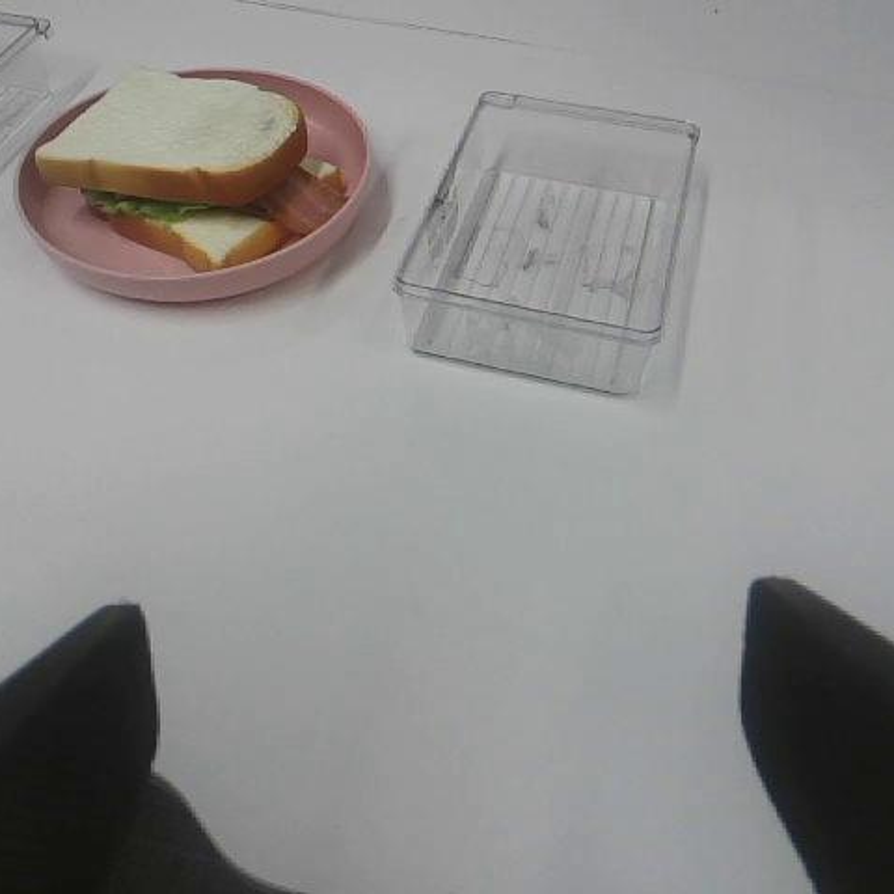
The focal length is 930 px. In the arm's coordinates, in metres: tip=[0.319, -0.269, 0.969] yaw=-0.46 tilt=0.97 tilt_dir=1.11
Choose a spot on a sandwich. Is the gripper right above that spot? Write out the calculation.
Sandwich: at (194, 164)
Spot straight below the gripper: below the picture
Error right in the picture ≈ -0.118 m
Error up in the picture ≈ 0.352 m
Picture right, in the arm's axes = (cos(yaw), sin(yaw)) = (cos(-0.46), sin(-0.46)) = (0.896, -0.444)
Picture up, in the arm's axes = (-sin(yaw), cos(yaw)) = (0.444, 0.896)
Move = error right · picture right + error up · picture up = -0.118 · (0.896, -0.444) + 0.352 · (0.444, 0.896) = (0.051, 0.368) m
Goal = tip + move = (0.319, -0.269) + (0.051, 0.368) = (0.370, 0.099) m
Length of the move = √(0.051² + 0.368²) = 0.372 m
Lined up (within 0.02 m)? 0.372 ≥ 0.02, so no
